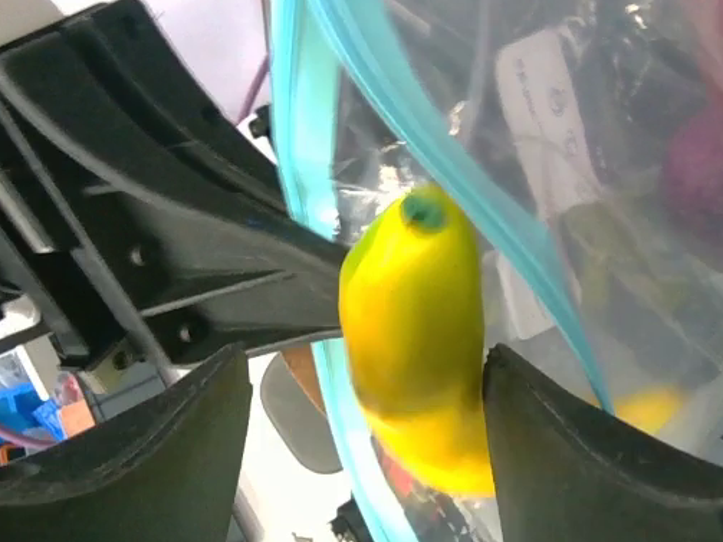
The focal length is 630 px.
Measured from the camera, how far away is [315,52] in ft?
0.401

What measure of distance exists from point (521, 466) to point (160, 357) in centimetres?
12.0

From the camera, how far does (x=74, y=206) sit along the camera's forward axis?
0.164 meters

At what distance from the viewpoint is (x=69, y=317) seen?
181mm

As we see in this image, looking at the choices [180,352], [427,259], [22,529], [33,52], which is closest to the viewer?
[22,529]

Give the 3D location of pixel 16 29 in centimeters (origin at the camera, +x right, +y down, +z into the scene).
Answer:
(-9.4, -6.6, 17.1)

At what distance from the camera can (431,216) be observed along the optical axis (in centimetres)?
11.9

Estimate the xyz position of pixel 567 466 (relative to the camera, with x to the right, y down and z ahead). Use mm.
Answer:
(27, 26, 82)

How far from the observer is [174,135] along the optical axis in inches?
6.82

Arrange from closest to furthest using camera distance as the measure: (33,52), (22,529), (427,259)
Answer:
(22,529) < (427,259) < (33,52)

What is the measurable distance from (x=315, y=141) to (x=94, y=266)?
2.96 inches

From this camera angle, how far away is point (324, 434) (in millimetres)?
1418

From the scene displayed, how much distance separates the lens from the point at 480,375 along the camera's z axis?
13.8 cm

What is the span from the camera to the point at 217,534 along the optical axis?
0.114 metres

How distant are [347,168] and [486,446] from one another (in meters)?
0.074

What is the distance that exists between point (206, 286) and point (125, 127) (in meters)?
0.048

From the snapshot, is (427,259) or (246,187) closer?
(427,259)

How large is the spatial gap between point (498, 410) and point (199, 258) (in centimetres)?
9.6

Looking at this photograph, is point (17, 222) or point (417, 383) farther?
point (17, 222)

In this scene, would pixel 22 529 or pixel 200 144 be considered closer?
pixel 22 529

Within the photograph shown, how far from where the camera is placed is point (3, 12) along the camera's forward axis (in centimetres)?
17.0

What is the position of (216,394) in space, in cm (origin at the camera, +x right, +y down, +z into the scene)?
(-2.6, 2.2, 11.3)

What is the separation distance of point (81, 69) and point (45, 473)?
122mm
